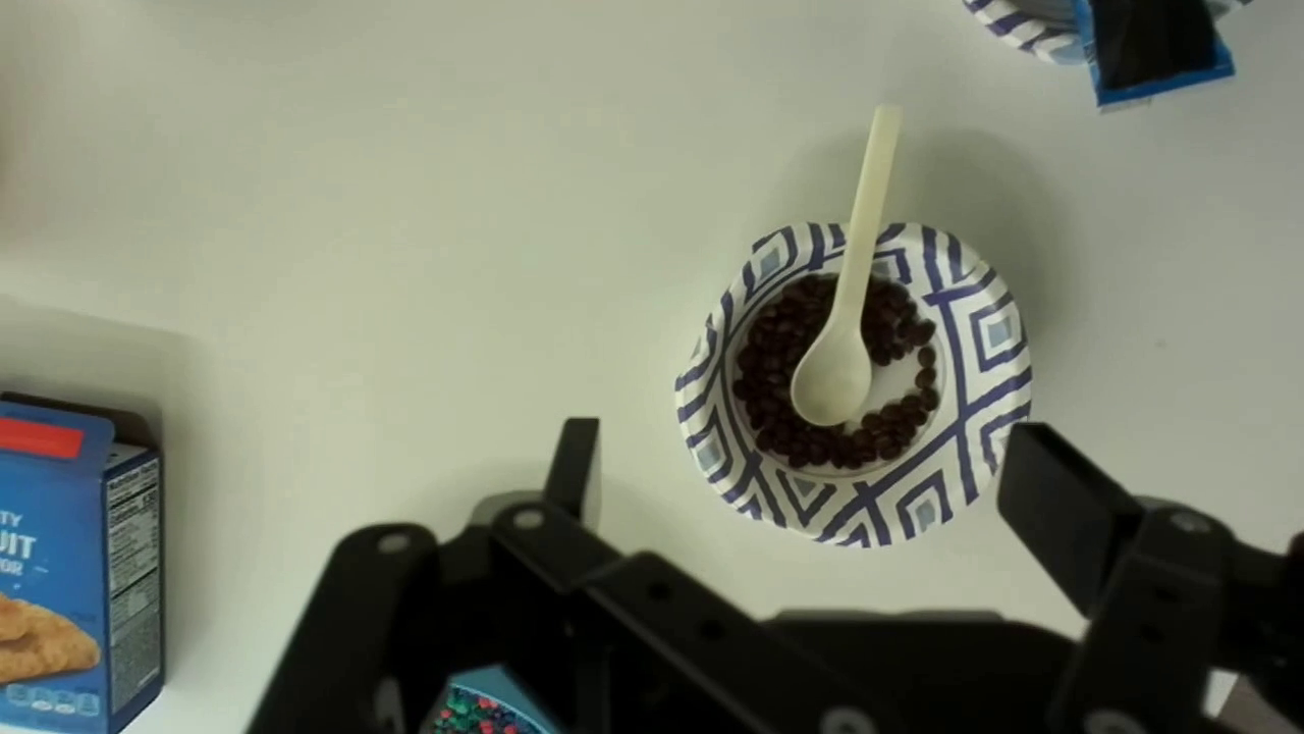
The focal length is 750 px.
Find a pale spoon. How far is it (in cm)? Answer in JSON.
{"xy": [840, 347], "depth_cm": 32.8}
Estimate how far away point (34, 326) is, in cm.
37.0
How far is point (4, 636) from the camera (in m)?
0.367
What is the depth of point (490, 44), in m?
0.325
